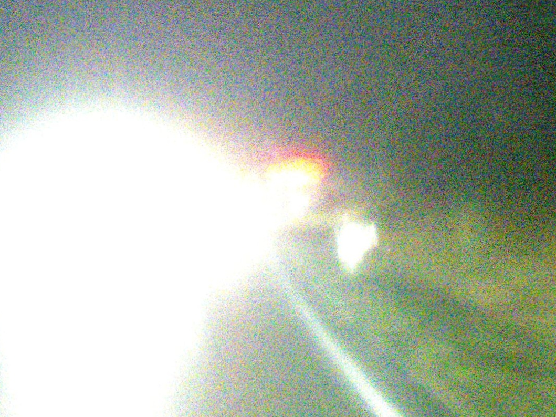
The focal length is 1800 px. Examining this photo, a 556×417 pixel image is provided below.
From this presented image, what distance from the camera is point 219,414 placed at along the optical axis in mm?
11883

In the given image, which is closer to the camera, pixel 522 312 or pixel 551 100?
pixel 522 312

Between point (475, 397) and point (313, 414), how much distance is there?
1.41 m

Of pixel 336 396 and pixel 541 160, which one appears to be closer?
pixel 336 396

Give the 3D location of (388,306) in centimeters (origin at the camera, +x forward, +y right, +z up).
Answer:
(2219, 136, -119)

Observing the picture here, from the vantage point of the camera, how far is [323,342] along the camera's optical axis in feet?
57.6

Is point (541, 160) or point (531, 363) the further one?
point (541, 160)

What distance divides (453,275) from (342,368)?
50.1 ft

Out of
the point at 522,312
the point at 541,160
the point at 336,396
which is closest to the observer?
the point at 336,396

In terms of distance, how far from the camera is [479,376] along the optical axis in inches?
557

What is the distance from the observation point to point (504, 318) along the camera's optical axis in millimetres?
20659

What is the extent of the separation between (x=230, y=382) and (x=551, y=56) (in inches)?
595

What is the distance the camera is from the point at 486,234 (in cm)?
3079

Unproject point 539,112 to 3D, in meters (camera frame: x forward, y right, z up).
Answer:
(27.93, 4.03, 1.48)

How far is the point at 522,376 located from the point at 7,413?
498 centimetres

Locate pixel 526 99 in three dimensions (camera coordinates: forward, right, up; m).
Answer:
(27.77, 3.80, 1.66)

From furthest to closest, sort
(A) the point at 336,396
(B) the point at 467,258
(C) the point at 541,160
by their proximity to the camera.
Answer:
1. (B) the point at 467,258
2. (C) the point at 541,160
3. (A) the point at 336,396

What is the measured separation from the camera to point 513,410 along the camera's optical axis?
12.3 meters

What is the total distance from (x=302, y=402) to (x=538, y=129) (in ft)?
52.9

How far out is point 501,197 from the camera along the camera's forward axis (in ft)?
100

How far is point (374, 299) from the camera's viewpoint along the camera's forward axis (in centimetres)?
2324

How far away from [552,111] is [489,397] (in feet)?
51.2

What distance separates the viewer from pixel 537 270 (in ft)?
88.9
